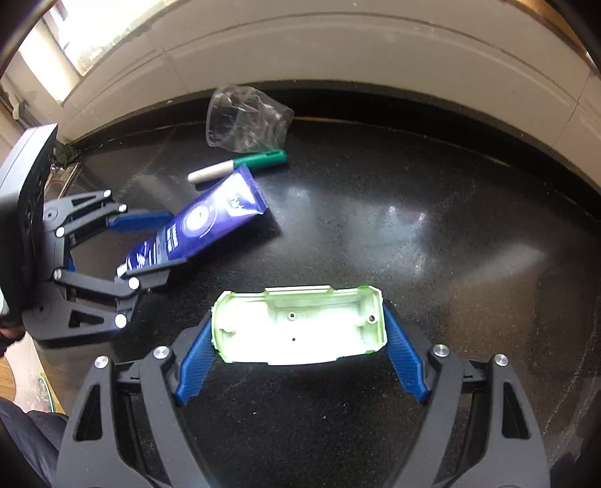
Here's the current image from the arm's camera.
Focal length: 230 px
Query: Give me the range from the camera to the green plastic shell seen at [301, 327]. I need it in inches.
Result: 4.3 in
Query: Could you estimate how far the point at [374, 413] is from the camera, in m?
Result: 0.117 m
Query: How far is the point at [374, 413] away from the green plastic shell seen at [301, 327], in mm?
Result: 85 mm
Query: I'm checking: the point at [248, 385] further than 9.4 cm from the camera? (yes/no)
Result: yes
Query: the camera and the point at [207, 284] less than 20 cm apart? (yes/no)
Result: yes
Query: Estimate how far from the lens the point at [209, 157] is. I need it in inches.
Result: 8.9 in
